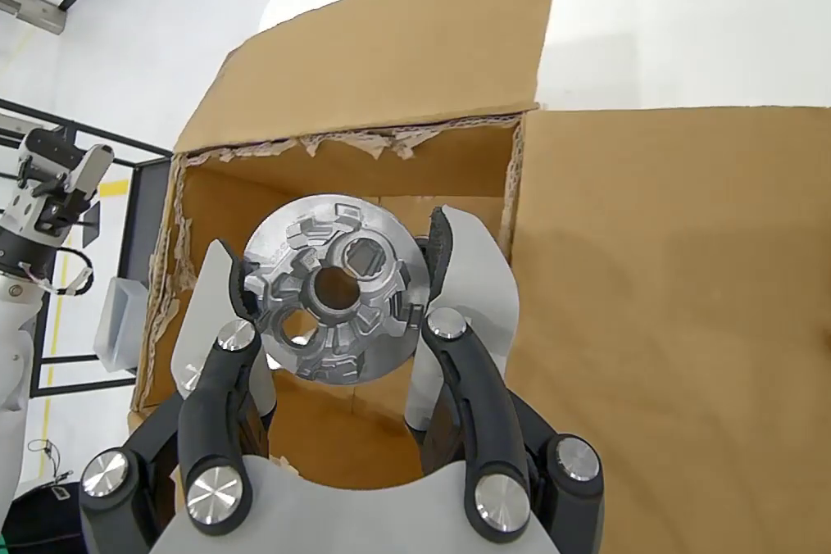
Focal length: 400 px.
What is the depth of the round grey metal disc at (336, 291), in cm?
12.3
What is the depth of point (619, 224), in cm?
14.5
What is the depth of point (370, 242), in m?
0.118
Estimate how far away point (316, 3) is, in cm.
50.6
